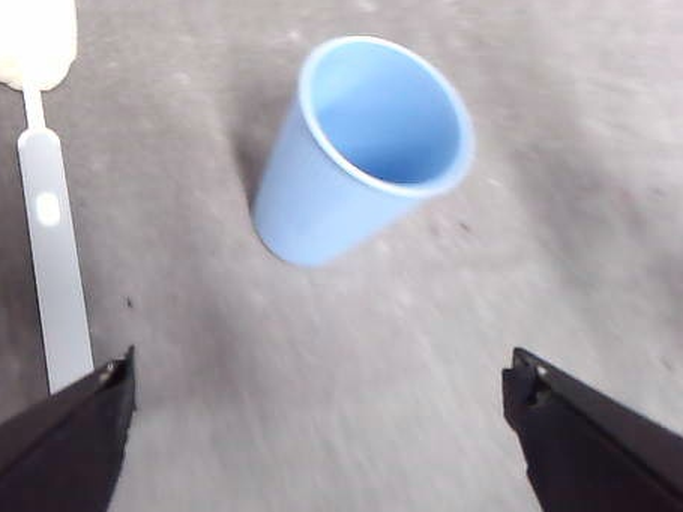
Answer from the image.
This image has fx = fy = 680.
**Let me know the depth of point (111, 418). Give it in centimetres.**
11.7cm

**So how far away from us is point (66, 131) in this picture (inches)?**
12.2in

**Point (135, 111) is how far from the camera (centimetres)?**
32.1cm

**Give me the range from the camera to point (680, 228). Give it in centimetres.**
49.3cm

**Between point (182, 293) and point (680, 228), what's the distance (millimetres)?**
364mm

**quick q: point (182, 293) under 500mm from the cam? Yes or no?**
yes

